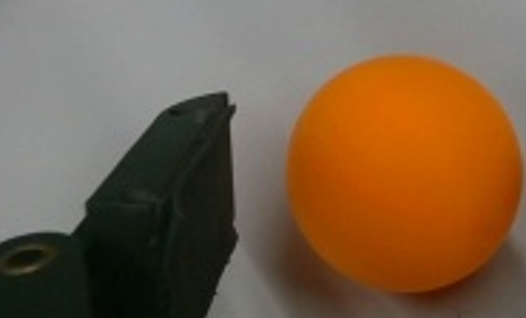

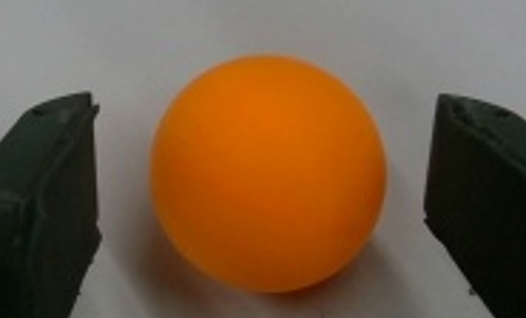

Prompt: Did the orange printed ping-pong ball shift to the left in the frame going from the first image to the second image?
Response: yes

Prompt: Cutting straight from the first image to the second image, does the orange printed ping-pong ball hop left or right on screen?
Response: left

